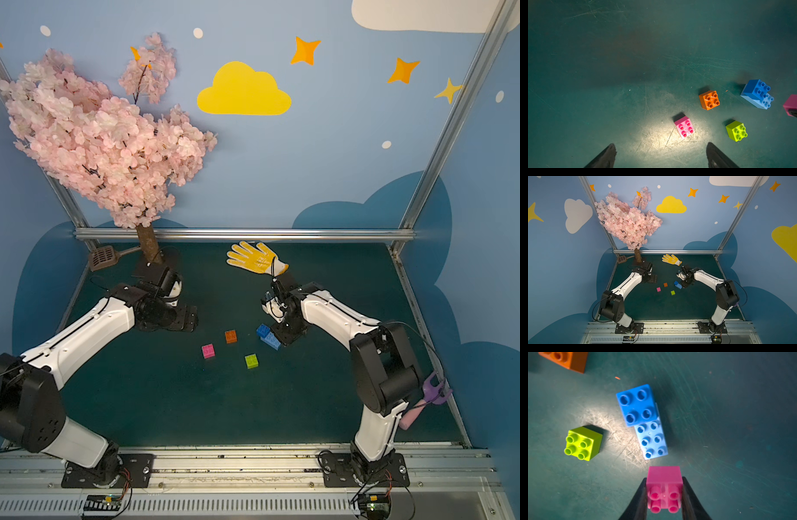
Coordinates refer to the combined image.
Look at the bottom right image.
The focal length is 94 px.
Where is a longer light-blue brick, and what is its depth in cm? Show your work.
Pixel: (653, 440)
Edges: (639, 442), (664, 435)
Size in the image = sqrt((664 - 639)^2 + (442 - 435)^2) = 26 px
True size ≈ 3.2 cm
Depth = focal length * true size / size in the image = 94 * 3.2 / 26 = 11.6 cm
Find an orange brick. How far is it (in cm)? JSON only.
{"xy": [566, 359], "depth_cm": 9.9}
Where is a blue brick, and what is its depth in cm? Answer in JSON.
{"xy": [636, 404], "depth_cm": 9.0}
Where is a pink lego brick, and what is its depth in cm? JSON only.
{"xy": [664, 487], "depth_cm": 7.6}
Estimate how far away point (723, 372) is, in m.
0.117
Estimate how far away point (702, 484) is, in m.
0.158
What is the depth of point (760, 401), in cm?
12.5
